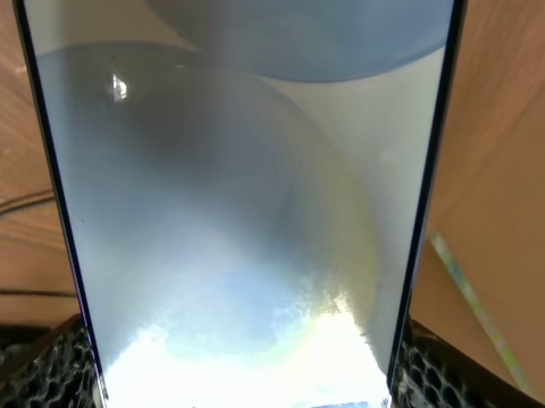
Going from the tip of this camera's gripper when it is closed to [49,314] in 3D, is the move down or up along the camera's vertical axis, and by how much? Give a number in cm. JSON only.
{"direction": "down", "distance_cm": 12.0}

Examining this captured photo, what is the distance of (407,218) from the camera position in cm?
7.7

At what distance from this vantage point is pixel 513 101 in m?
0.460

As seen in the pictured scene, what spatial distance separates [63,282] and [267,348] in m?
0.421

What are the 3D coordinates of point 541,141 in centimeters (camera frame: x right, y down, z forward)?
(35.5, -8.4, 50.7)

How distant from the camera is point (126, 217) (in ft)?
0.242

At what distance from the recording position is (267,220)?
0.247 ft

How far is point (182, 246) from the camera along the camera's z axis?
76 millimetres

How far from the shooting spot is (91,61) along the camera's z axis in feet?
0.204

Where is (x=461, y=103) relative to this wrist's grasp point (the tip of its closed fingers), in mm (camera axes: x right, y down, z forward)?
(212, -143, 317)

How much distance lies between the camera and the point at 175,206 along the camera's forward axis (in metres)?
0.073

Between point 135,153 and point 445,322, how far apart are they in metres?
1.059

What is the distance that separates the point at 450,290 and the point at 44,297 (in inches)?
37.01

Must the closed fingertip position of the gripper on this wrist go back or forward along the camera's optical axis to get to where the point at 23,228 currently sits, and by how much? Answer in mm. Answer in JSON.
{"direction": "forward", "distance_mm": 210}

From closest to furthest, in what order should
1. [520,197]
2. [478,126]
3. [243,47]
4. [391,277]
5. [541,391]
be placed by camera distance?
[243,47]
[391,277]
[478,126]
[520,197]
[541,391]

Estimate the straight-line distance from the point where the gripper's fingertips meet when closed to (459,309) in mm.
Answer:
1033

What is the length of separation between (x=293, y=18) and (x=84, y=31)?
0.035 metres

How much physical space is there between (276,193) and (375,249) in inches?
0.98

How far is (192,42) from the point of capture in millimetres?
62

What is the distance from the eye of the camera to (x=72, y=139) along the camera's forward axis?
0.221 feet

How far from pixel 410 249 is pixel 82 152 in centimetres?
7.0

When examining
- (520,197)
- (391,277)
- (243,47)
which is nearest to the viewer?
(243,47)

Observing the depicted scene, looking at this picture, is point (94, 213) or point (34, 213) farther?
point (34, 213)

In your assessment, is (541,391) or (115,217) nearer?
(115,217)

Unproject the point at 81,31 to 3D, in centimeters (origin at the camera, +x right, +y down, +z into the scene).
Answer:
(-3.2, -2.9, 6.0)

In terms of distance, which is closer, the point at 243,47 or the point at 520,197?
the point at 243,47

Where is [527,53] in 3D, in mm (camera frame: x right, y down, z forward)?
(249, -147, 373)
